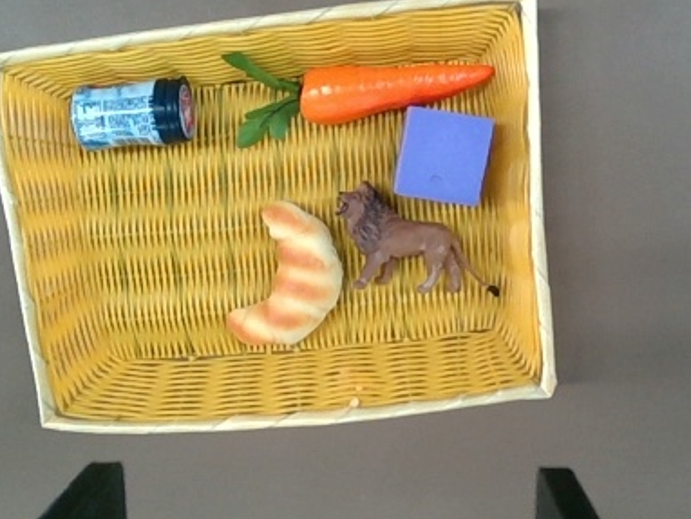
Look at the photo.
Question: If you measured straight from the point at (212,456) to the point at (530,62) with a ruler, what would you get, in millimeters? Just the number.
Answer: 410

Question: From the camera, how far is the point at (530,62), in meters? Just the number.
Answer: 0.462

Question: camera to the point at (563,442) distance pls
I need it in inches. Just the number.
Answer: 22.7

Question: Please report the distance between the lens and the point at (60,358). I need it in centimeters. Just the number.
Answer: 55.7

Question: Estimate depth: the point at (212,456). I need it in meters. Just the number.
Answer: 0.608

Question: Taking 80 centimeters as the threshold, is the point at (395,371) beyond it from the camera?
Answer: Nope.

